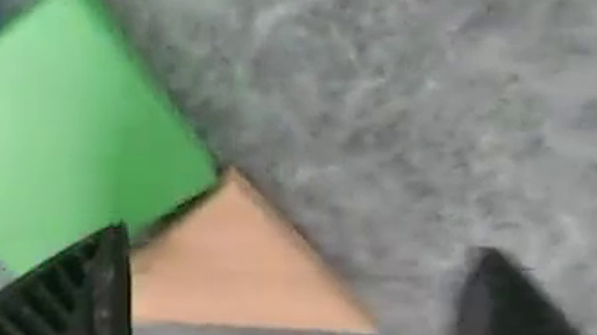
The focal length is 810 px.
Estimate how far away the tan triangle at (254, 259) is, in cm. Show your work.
Physical size ≈ 2.3 cm
Opposite edges: (252, 326), (257, 188)
Apparent size = sqrt((257 - 252)^2 + (326 - 188)^2) = 138 px
Distance = focal length * physical size / apparent size = 810 * 2.3 / 138 = 13.5 cm
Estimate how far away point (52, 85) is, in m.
0.115
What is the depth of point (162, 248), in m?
0.126
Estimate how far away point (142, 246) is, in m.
0.127
